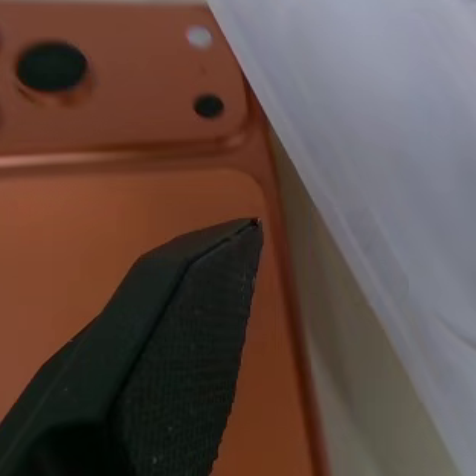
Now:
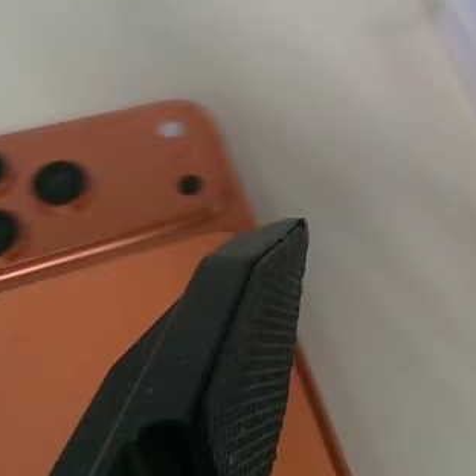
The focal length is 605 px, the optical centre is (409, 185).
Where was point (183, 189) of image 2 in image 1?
[199, 110]
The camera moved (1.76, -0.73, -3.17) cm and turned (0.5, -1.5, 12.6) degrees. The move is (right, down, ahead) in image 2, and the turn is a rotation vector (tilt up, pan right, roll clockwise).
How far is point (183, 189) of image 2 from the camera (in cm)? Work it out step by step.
Match in image 1: (199, 110)
Lens distortion: small
With the camera's turn undone = (199, 110) rotated by (-0.5, 1.5, -12.6) degrees = (206, 161)
Shift in y = 161 - 189 = -28 px
Pixels from centre = 161 - 185 = -24 px
Depth = (focal length * move down - pixels from centre * move ahead) / shift = (605 * (-0.73) - (-24) * (-3.17)) / (-28) = (-441.65 - 76.08) / (-28) = -517.73 / (-28) = 18.5 cm
